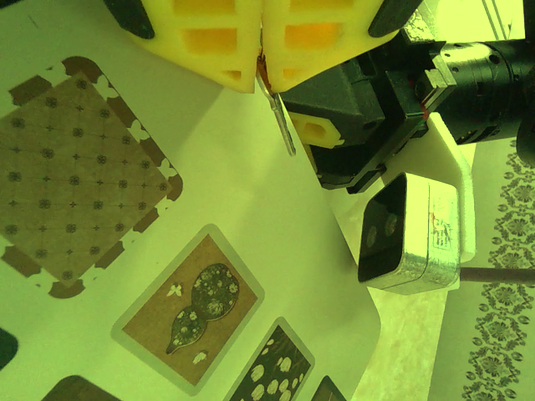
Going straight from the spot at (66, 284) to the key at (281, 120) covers three inches.
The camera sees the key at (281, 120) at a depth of four inches.
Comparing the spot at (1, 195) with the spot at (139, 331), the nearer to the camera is the spot at (1, 195).
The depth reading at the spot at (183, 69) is three inches.
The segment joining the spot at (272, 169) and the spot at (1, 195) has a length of three inches.
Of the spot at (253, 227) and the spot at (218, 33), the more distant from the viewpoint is the spot at (253, 227).
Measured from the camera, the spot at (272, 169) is four inches away.
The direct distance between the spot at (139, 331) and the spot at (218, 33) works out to three inches.
